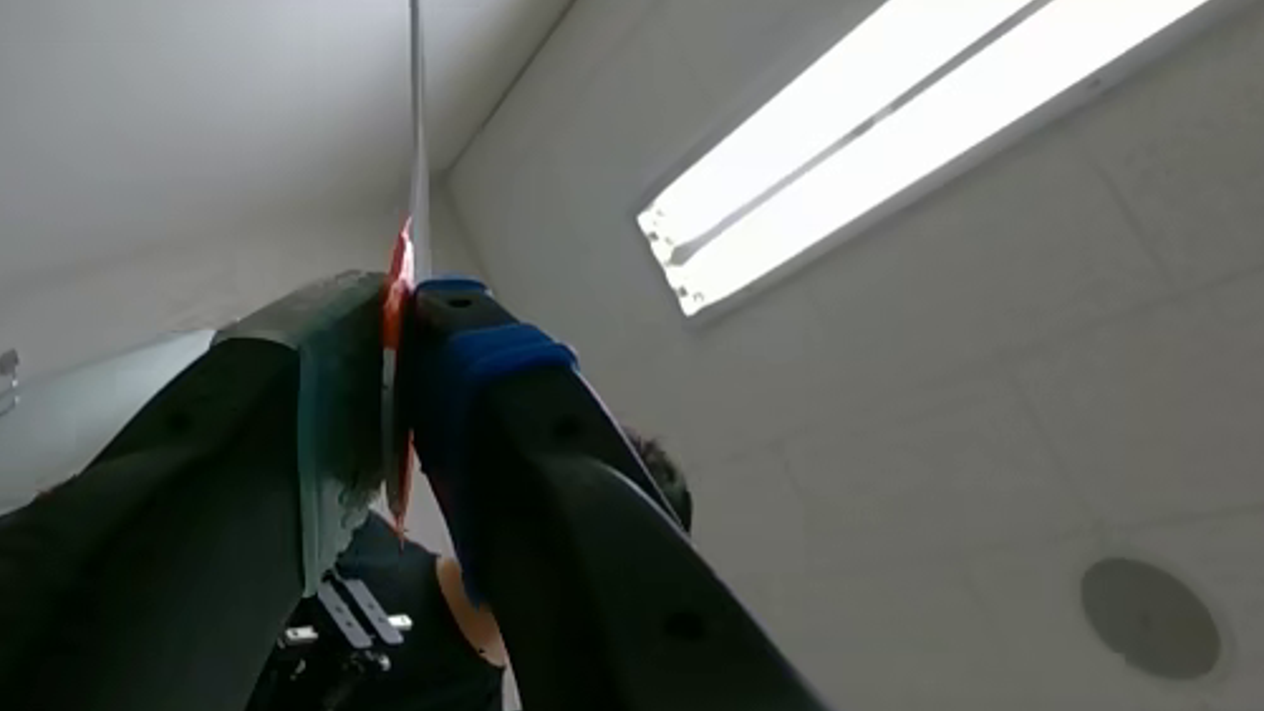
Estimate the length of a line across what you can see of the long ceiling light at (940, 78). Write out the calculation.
Physical size ~ 24.1 cm
Opposite edges: (890, 2), (983, 143)
Apparent size = sqrt((983 - 890)**2 + (143 - 2)**2) = 169 px
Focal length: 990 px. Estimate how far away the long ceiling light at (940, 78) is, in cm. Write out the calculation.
Distance = focal length * physical size / apparent size = 990 * 24.1 / 169 = 141.2 cm
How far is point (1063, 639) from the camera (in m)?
1.49
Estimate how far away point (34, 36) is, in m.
1.45
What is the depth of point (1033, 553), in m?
1.49
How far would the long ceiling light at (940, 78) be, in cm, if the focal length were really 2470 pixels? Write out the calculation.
Distance = focal length * physical size / apparent size = 2470 * 24.1 / 169 = 352.2 cm
